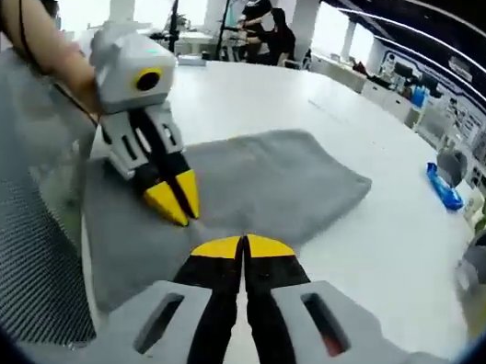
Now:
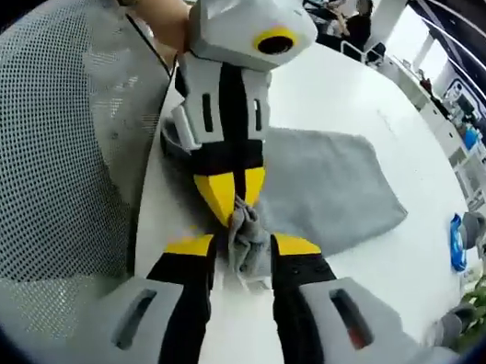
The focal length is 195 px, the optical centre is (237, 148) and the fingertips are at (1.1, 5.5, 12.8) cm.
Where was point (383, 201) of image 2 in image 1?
[338, 178]
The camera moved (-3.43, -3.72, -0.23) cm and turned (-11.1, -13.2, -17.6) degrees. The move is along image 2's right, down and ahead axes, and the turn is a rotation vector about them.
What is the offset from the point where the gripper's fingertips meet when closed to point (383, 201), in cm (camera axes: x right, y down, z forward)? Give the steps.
Match in image 1: (338, 178)
Lens distortion: too large to triangulate
Depth ≈ 24.5 cm
Right of the camera ≈ 23.8 cm
Down from the camera ≈ 8.8 cm
From the fingertips = (right, down, depth) - fingertips = (23.8, 8.8, 24.5) - (1.1, 5.5, 12.8) = (22.7, 3.3, 11.7) cm
Between the fingers? no
